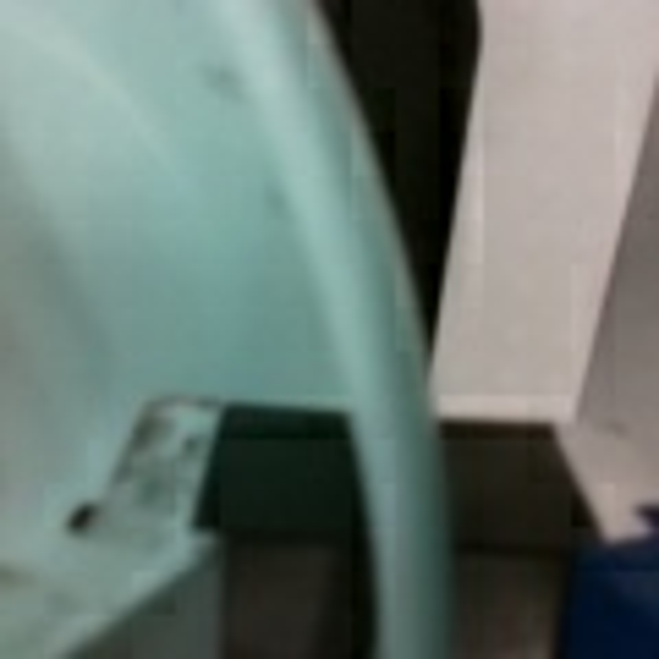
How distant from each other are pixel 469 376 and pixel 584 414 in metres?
0.043

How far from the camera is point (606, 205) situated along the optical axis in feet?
0.322

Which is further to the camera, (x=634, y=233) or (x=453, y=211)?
(x=634, y=233)

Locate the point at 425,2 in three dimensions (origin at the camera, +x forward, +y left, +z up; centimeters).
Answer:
(9.4, -0.8, 3.9)

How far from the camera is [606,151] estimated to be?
9.6 cm

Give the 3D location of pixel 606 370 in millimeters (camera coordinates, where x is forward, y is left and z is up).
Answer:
(140, -42, -3)

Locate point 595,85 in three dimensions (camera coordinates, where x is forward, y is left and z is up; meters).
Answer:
(0.094, -0.027, 0.030)

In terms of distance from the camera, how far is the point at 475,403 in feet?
0.363

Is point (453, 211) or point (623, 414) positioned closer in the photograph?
point (453, 211)

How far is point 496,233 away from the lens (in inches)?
4.00

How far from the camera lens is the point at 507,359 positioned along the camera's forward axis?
10.7 centimetres

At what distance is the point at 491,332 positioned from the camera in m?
0.106

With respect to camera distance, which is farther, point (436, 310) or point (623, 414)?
point (623, 414)

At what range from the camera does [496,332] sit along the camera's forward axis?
0.348 ft

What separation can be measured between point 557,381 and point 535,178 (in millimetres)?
26

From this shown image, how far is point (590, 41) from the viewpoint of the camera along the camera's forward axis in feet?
0.305

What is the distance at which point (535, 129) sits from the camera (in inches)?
3.80
